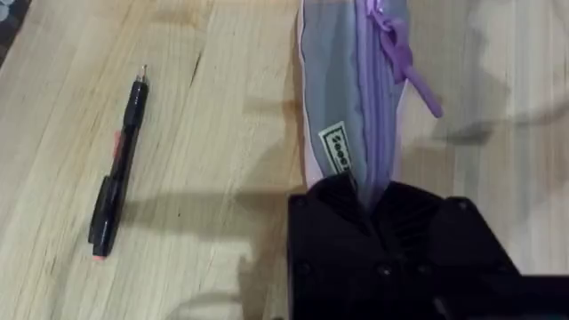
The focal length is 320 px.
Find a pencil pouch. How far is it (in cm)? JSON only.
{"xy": [354, 52], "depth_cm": 17.8}
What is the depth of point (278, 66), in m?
0.273
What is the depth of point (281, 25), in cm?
28.2
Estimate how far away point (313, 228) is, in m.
0.140
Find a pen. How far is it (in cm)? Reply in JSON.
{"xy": [105, 219], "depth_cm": 22.1}
